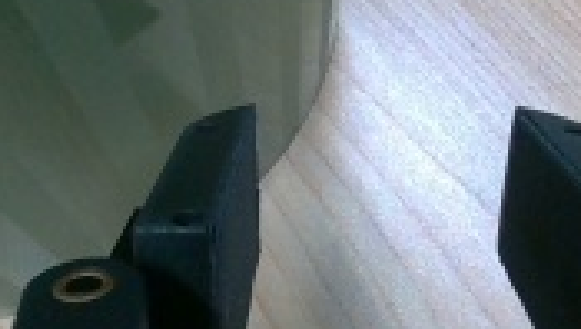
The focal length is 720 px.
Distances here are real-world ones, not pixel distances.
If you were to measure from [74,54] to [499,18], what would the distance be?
4.51 inches

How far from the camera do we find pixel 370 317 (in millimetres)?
146

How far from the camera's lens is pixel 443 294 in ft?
0.482

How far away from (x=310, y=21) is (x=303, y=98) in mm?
22

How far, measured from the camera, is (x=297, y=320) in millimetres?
147

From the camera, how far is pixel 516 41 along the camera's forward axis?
0.175 meters

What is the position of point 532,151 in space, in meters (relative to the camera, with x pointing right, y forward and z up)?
(0.031, 0.092, 0.002)

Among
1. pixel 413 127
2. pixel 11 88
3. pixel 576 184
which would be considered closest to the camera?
pixel 576 184

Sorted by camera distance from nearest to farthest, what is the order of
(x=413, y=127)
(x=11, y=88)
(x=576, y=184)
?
(x=576, y=184)
(x=11, y=88)
(x=413, y=127)

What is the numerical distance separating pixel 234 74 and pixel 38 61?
0.102 ft

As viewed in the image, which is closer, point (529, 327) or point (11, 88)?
point (11, 88)

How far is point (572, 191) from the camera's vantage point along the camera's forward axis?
81mm

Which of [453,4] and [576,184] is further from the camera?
[453,4]

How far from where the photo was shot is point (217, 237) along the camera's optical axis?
0.075 meters

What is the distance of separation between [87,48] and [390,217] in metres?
0.078

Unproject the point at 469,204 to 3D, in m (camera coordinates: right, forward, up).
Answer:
(0.039, 0.155, -0.009)

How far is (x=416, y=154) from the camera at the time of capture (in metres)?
0.162

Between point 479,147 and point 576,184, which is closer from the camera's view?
point 576,184

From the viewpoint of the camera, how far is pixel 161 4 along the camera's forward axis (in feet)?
0.344

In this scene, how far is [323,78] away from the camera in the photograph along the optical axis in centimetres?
17.4

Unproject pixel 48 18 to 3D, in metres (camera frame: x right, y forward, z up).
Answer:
(-0.031, 0.094, 0.019)

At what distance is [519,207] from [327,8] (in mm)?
72
